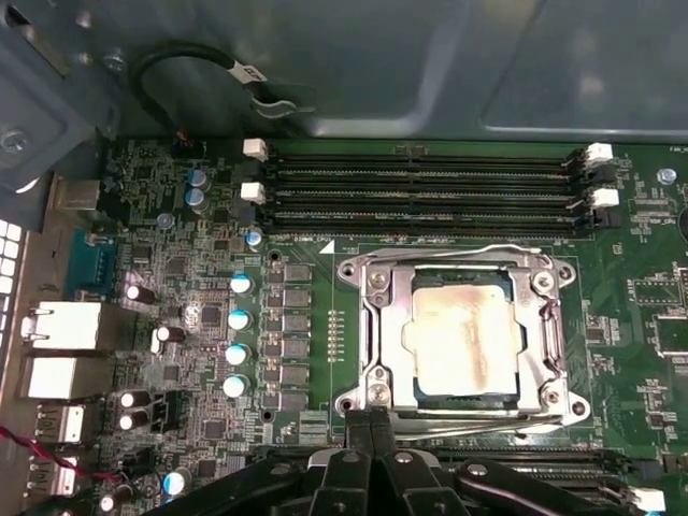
(1) Which object, the surface at (655, 345) or the case wall @ (430, 63), has more distance to the camera?
Solution: The surface at (655, 345) is further away.
(2) How far back from the lens is the cpu cover @ (377, 321)?
Solution: The cpu cover @ (377, 321) sits about 174 mm away.
(3) The surface at (48, 457) or the surface at (242, 122), which one's closer?
Solution: The surface at (48, 457) is closer to the camera.
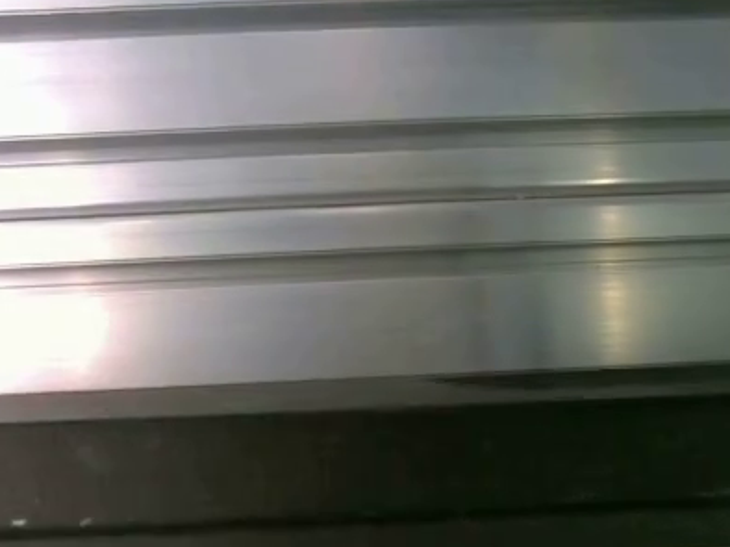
(4) How far back from the lens is the surface at (671, 253)?
Solution: The surface at (671, 253) sits about 241 mm away.
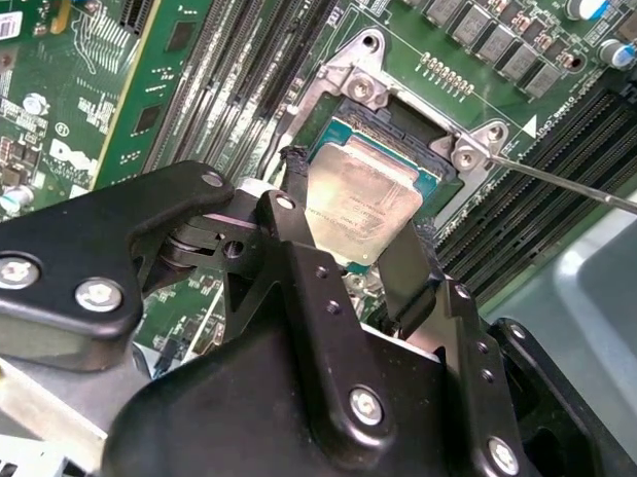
(5) How far back from the lens is the cpu @ (362, 205)?
Solution: The cpu @ (362, 205) sits about 147 mm away.
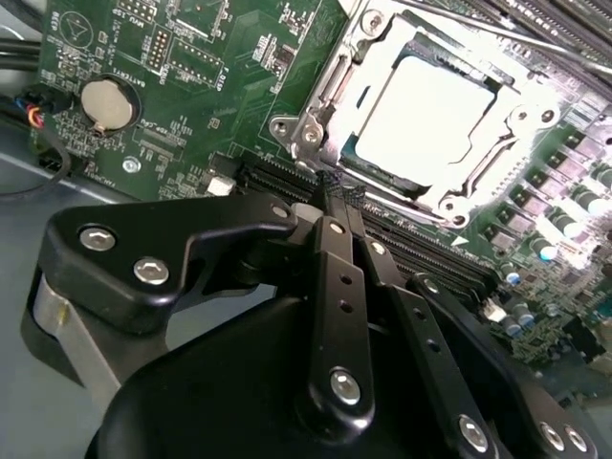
(6) How far back from the lens is the silvery cpu cover @ (421, 117)?
Solution: The silvery cpu cover @ (421, 117) sits about 147 mm away.
